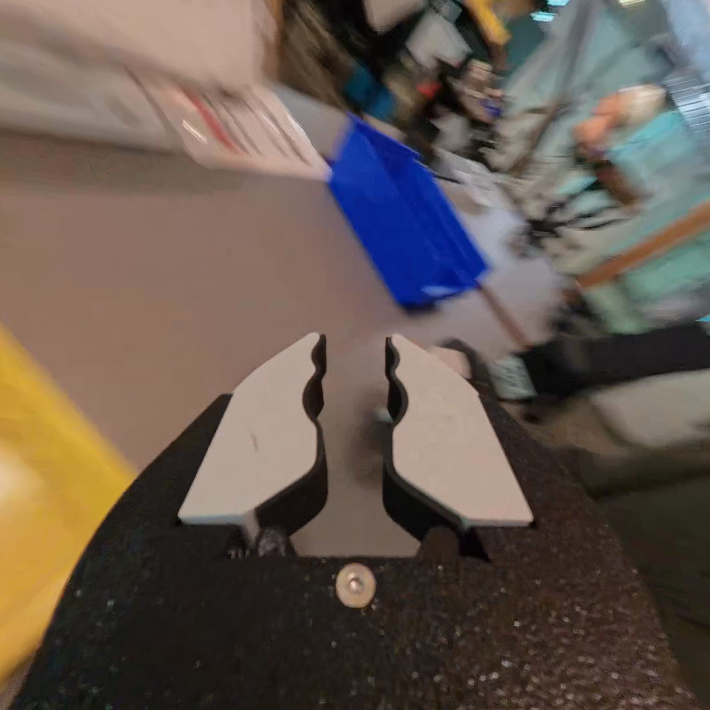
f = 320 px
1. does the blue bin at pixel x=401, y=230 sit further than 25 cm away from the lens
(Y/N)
Y.
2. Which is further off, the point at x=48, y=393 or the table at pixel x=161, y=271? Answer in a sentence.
In terms of distance to the camera, between the point at x=48, y=393 and the table at pixel x=161, y=271 the larger belongs to the table at pixel x=161, y=271.
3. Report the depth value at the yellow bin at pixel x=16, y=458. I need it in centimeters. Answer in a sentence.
The yellow bin at pixel x=16, y=458 has a depth from the camera of 17.9 cm.
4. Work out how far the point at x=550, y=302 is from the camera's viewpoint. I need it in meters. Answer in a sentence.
In camera coordinates, the point at x=550, y=302 has a depth of 1.260 m.
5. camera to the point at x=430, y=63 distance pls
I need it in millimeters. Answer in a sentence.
Along the camera's viewing axis, the point at x=430, y=63 is 4033 mm out.
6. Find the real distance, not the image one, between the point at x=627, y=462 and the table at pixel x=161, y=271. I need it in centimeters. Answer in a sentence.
A string stretched from the point at x=627, y=462 to the table at pixel x=161, y=271 would measure 54.3 cm.
